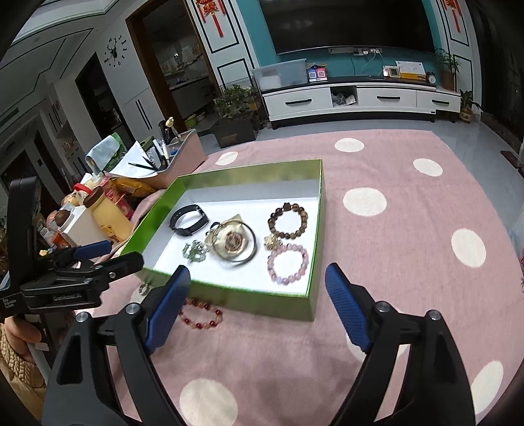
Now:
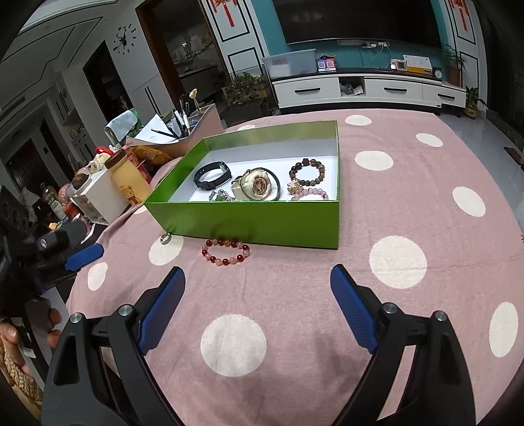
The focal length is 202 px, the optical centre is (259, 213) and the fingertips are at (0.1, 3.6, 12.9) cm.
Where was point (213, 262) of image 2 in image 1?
[187, 324]
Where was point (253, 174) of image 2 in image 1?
[226, 230]
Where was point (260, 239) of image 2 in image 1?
[232, 306]
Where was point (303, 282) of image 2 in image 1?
[274, 355]
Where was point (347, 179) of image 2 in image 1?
[333, 229]
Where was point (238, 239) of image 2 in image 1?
[212, 302]
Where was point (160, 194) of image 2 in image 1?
[138, 239]
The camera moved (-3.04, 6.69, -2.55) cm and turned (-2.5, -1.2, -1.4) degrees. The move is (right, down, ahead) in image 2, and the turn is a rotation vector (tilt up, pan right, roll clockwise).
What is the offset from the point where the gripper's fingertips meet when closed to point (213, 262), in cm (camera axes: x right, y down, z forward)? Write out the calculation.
Match in image 1: (187, 324)
Lens distortion: too large to triangulate
Depth ~ 25.3 cm
Right of the camera ~ -6.0 cm
Down from the camera ~ 6.4 cm
Offset = (right, down, depth) - fingertips = (-6.0, 6.4, 25.3) - (0.1, 3.6, 12.9) = (-6.1, 2.8, 12.4) cm
If I closed now, would that point be between the fingertips? no
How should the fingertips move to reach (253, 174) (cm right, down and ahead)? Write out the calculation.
Match in image 1: (226, 230)
Lens distortion: small
Corrected for the turn = (226, 230) rotated by (2.5, 1.2, 1.4) degrees = (230, 220)
Shift in y = 220 - 174 = 46 px
Pixels from centre = 220 - 213 = 7 px
Depth = (focal length * move down - pixels from centre * move ahead) / shift = (202 * 6.69 - 7 * (-2.55)) / 46 = (1351.38 - (-17.85)) / 46 = 1369.23 / 46 = 29.8 cm
Right of the camera = (x - centre x) * depth / focal length = (253 - 259) * 29.8 / 202 = -0.9 cm
Down from the camera = (y - centre y) * depth / focal length = (174 - 213) * 29.8 / 202 = -5.8 cm
Offset = (right, down, depth) - fingertips = (-0.9, -5.8, 29.8) - (0.1, 3.6, 12.9) = (-1.0, -9.4, 16.9) cm
If I closed now, would that point be between the fingertips? no
